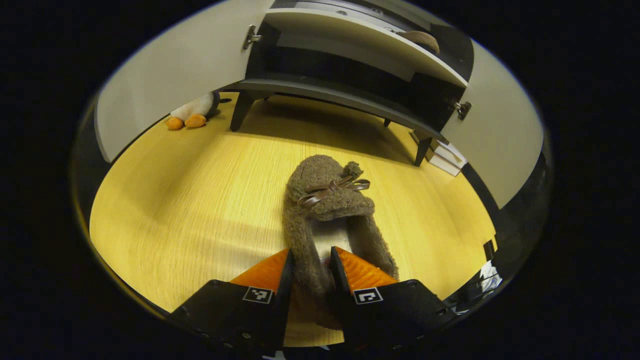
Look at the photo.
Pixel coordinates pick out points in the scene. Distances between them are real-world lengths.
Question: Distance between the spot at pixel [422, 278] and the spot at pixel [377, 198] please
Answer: 16.0 cm.

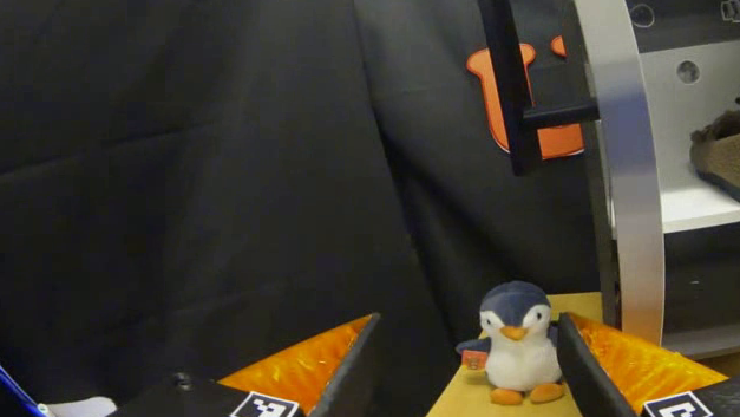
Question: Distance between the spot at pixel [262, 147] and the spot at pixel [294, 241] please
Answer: 20.5 cm.

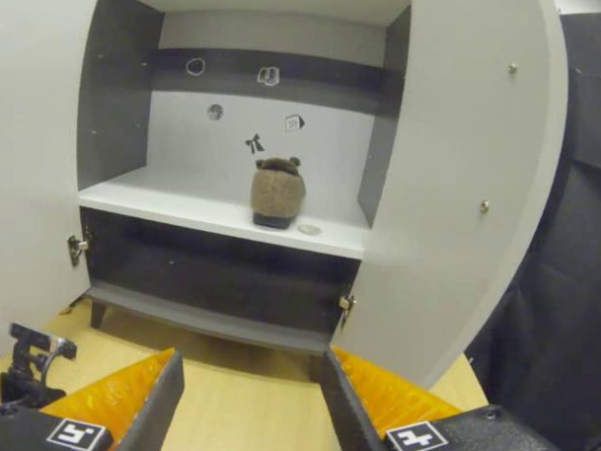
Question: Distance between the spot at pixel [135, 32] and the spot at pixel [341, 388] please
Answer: 70.4 cm.

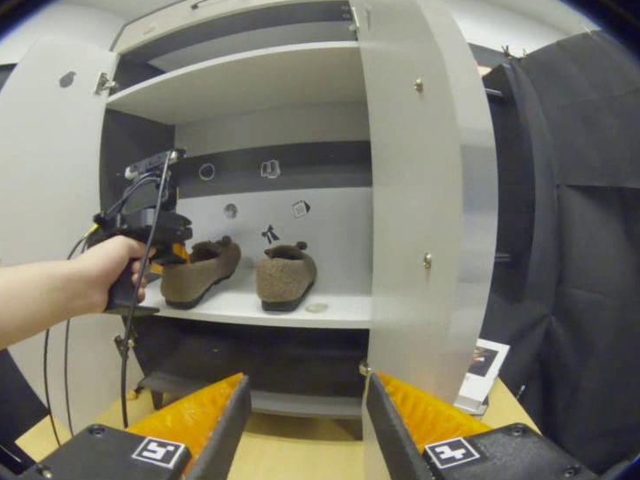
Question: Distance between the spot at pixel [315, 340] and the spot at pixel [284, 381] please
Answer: 18.1 cm.

